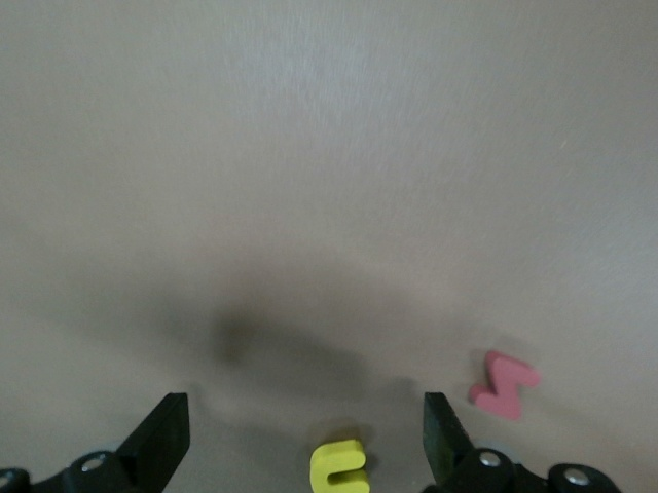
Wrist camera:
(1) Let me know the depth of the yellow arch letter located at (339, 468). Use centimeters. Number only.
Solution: 16.1
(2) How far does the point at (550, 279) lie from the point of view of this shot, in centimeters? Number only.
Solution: 16.4
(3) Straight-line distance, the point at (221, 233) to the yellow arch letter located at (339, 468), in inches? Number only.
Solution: 4.2
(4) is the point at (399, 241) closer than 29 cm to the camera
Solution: Yes
